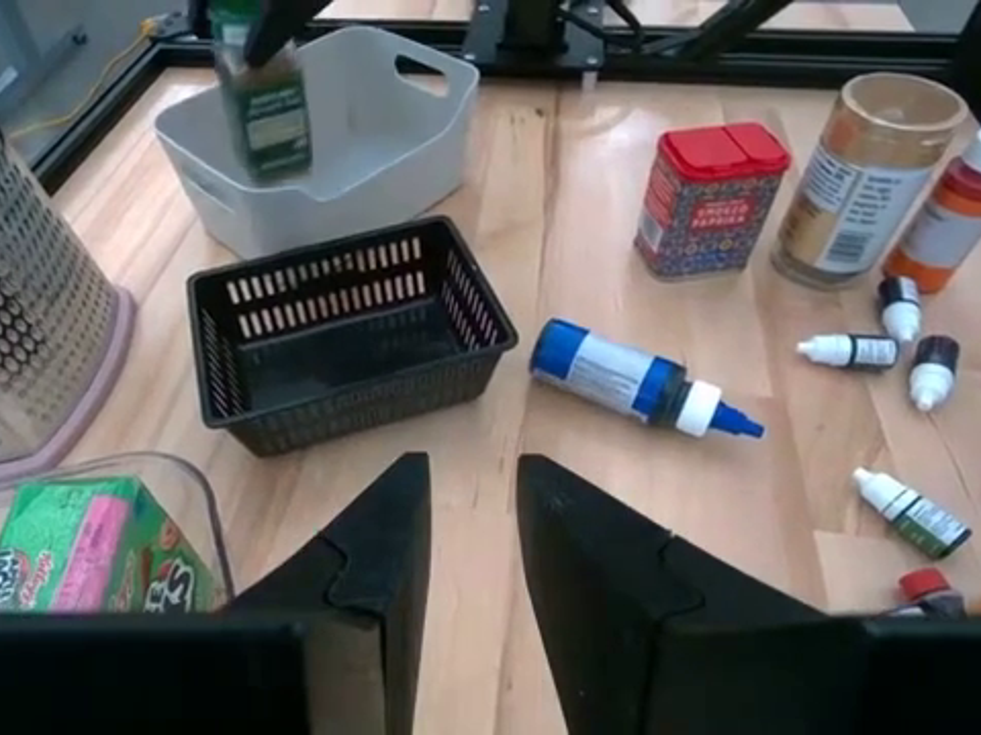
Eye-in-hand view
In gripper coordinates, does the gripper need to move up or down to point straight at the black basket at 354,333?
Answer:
down
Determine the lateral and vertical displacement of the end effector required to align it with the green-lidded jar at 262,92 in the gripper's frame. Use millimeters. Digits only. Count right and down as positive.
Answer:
-100, -78
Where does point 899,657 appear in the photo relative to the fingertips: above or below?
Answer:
Below.
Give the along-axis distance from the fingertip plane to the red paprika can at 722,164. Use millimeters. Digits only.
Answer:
290
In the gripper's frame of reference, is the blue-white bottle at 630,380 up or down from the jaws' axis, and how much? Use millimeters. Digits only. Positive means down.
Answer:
63
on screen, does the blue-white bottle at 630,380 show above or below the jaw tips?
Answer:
Above.
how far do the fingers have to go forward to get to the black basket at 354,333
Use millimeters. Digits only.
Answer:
294
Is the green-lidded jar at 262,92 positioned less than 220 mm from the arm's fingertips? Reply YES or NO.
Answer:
NO.
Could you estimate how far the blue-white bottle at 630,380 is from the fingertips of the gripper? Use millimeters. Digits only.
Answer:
247
